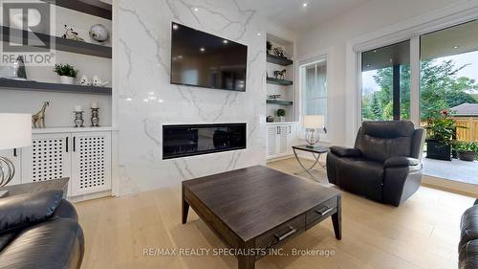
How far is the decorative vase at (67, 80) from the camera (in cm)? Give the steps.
Edges: (59, 79), (74, 80)
True size ≈ 17.7 cm
Size in the image = √((74 − 59)² + (80 − 79)²) = 15 px
Focal length ≈ 190 px
Distance from the camera = focal length × true size ÷ size in the image = 190 × 17.7 ÷ 15 = 224.2 cm
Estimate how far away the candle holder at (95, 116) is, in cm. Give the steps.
Edges: (95, 107), (95, 126)
True size ≈ 26.1 cm
Size in the image = 126 − 107 = 19 px
Distance from the camera = focal length × true size ÷ size in the image = 190 × 26.1 ÷ 19 = 261.0 cm
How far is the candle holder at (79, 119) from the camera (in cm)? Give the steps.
Edges: (78, 110), (79, 127)
True size ≈ 22.0 cm
Size in the image = √((79 − 78)² + (127 − 110)²) = 17 px
Distance from the camera = focal length × true size ÷ size in the image = 190 × 22.0 ÷ 17 = 245.9 cm
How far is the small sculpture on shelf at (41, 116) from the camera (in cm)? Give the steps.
Edges: (45, 101), (39, 128)
True size ≈ 31.8 cm
Size in the image = √((45 − 39)² + (128 − 101)²) = 28 px
Distance from the camera = focal length × true size ÷ size in the image = 190 × 31.8 ÷ 28 = 215.8 cm
